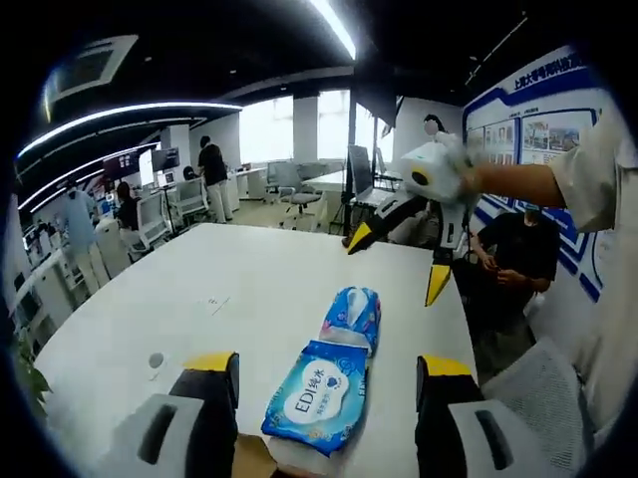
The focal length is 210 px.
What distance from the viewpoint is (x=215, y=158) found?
2.626m

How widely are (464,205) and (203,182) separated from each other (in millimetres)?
3194

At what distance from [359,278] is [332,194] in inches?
74.55

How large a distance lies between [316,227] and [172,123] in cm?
525.1

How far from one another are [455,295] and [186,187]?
10.291 ft

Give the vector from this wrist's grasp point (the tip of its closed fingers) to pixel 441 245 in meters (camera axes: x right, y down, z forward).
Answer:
(0.134, -0.068, 0.097)

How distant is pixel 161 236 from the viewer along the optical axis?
1858 mm

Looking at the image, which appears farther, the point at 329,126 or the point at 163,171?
the point at 329,126

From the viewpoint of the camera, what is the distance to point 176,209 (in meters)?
2.342

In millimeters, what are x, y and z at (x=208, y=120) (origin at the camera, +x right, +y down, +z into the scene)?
(-3332, -3871, 4143)

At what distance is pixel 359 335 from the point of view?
1.108 ft

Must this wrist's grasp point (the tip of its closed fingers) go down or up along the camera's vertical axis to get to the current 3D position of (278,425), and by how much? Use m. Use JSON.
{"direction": "down", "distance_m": 0.158}

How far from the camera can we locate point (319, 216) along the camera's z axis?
246.4 cm

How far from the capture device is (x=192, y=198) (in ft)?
8.033

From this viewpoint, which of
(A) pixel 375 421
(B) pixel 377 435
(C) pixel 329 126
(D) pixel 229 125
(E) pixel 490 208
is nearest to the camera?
(B) pixel 377 435

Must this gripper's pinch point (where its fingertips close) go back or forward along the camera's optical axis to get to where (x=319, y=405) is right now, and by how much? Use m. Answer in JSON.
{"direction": "forward", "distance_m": 0.102}

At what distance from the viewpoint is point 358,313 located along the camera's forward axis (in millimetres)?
364

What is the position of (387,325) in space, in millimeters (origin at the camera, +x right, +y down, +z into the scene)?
(120, 133, 408)

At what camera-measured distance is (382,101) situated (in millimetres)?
722

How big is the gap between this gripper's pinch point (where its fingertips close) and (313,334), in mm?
284

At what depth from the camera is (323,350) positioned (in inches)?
12.33

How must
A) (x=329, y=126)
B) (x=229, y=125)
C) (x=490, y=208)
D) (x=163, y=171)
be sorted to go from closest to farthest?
(x=490, y=208), (x=163, y=171), (x=329, y=126), (x=229, y=125)

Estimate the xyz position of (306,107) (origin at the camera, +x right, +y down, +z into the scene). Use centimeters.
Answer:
(-49.0, -332.3, 363.9)

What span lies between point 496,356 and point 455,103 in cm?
416.5

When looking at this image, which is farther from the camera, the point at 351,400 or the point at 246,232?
the point at 246,232

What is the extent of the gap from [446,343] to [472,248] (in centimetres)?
95.6

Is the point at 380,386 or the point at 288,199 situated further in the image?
the point at 288,199
